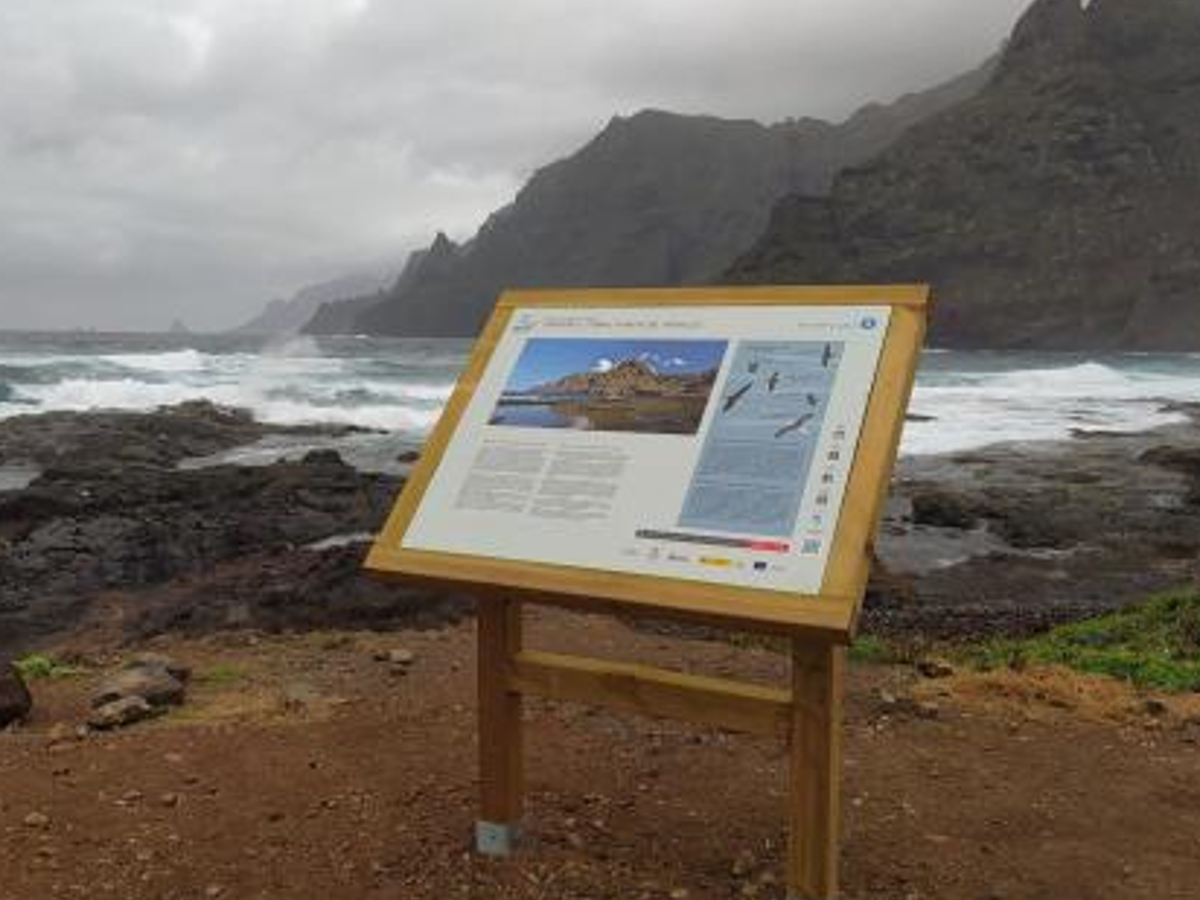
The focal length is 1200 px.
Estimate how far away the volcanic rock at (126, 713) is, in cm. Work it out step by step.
Edges: (87, 726), (153, 704)
Physical span ≈ 37.0 cm
Span in the image = √((153 - 87)² + (726 - 704)²) = 70 px
Distance from the camera = focal length × physical span / span in the image = 1200 × 37.0 / 70 = 634.3 cm
